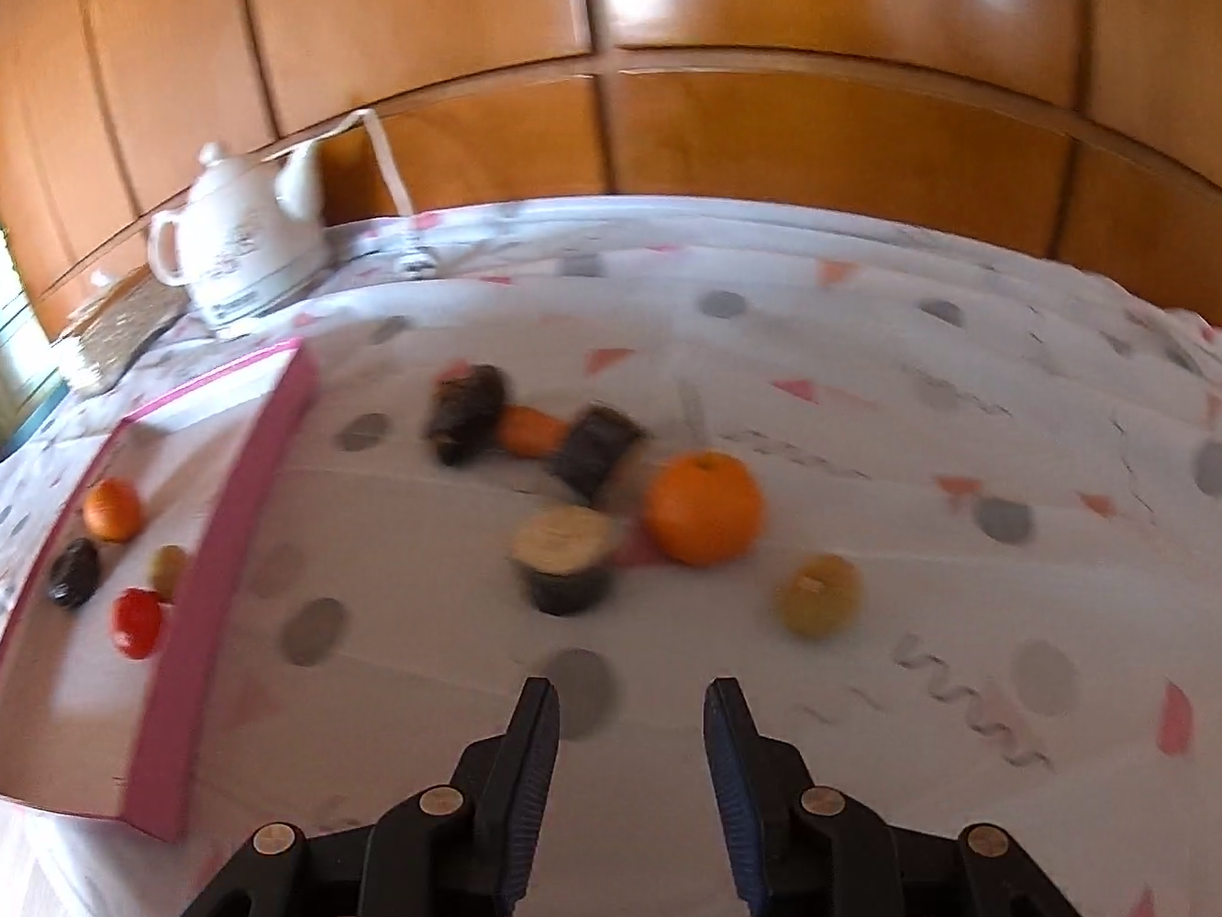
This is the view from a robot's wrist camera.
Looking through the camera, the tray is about 21.4cm away.
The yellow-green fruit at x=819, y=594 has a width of 3.0cm.
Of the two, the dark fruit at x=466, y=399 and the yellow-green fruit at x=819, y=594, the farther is the dark fruit.
